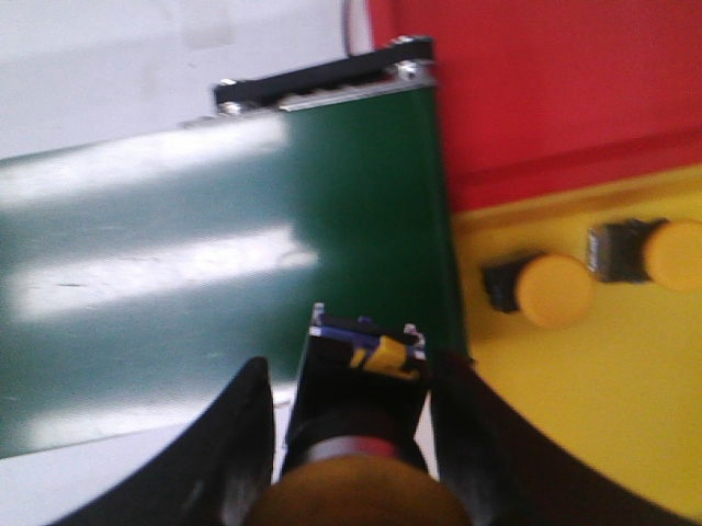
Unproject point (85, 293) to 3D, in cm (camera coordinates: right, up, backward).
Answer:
(-13.1, -2.1, -27.2)

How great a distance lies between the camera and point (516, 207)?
0.322m

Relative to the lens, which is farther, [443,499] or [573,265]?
[573,265]

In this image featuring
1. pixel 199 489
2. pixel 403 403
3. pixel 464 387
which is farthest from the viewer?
pixel 403 403

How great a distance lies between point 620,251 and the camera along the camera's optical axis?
12.28 inches

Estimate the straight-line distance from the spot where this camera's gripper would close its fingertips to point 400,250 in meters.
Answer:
0.164

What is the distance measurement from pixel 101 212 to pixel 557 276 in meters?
0.229

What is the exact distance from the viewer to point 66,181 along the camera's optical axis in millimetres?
269

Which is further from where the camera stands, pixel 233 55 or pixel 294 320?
pixel 233 55

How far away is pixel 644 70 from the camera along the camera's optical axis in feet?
1.144

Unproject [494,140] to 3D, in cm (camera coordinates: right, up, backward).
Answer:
(9.4, 7.0, -34.7)

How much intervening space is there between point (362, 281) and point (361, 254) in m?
0.013

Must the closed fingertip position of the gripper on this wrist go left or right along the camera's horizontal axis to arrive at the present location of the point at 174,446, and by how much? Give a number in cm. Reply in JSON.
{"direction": "left", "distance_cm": 2.8}

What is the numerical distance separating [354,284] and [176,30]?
20.1cm

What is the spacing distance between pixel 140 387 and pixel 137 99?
0.178m

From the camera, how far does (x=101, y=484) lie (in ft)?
1.134

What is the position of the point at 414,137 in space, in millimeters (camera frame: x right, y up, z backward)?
(34, 57, -274)

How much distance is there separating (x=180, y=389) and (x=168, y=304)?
0.044 m

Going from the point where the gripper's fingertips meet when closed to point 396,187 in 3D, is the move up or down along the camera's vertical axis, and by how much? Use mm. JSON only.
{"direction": "up", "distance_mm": 64}

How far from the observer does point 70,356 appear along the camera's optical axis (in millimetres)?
272

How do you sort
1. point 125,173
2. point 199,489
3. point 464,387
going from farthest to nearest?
point 125,173
point 464,387
point 199,489

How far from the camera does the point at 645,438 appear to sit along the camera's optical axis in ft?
1.145

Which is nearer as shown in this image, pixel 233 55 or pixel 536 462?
pixel 536 462

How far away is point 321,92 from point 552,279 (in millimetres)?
149

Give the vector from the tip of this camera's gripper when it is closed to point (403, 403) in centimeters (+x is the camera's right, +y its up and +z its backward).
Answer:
(0.9, -0.2, -0.3)

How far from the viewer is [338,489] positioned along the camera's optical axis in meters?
0.084

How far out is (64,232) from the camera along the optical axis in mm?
270
